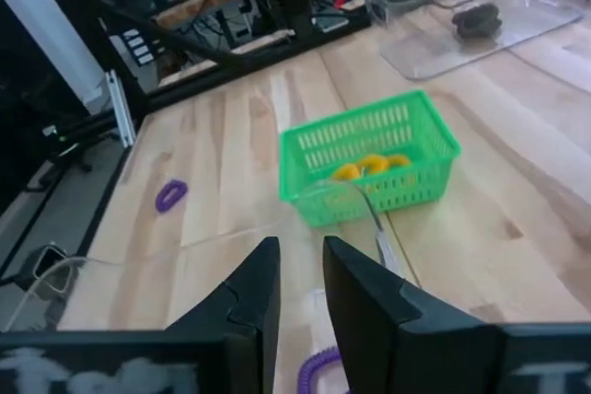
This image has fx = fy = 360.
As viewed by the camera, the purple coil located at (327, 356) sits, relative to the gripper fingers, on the right.
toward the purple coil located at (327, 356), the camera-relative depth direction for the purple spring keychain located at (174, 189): closer
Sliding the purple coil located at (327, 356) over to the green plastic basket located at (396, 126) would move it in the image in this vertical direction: up.
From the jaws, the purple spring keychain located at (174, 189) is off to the left as seen in the photo.
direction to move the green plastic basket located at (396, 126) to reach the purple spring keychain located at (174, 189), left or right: left
